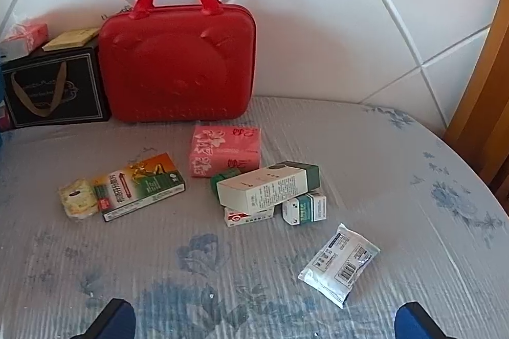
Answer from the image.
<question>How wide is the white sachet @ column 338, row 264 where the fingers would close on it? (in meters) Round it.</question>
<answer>roughly 0.07 m</answer>
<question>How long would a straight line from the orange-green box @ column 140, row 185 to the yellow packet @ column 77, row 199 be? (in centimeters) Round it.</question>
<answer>roughly 11 cm</answer>
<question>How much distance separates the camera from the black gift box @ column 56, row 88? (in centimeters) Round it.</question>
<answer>roughly 52 cm</answer>
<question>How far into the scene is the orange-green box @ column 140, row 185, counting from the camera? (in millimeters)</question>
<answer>roughly 476 mm</answer>
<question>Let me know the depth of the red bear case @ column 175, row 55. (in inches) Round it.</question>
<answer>roughly 19 in</answer>
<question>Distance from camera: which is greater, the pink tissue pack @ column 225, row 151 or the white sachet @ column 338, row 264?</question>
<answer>the pink tissue pack</answer>
